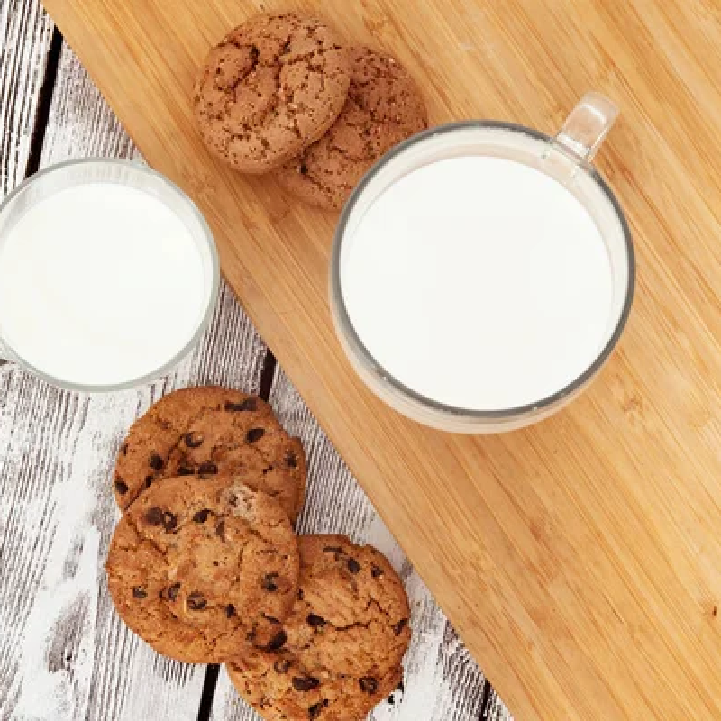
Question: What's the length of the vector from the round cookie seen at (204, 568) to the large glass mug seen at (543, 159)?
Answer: 184 mm

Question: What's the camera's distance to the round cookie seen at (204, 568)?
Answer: 595 mm

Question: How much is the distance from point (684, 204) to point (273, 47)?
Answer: 148 mm

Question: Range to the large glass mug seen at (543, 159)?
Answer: 541 mm

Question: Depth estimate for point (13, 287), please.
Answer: 593 mm

